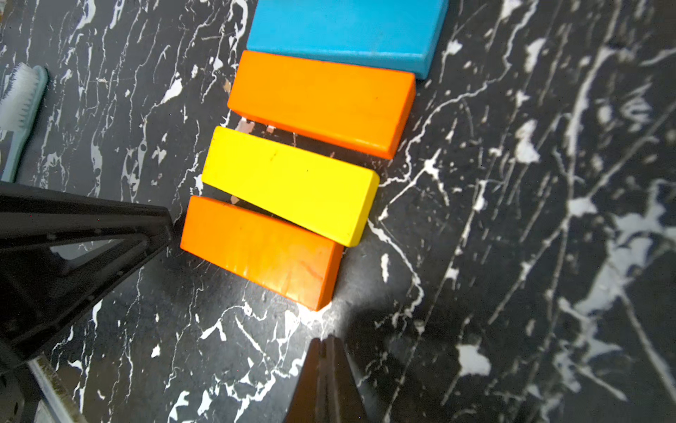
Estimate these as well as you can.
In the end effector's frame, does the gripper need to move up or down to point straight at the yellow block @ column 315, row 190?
up
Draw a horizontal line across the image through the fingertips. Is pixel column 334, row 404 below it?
yes
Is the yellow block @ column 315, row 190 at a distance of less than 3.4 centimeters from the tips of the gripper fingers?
no
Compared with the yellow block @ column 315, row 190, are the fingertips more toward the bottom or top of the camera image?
bottom
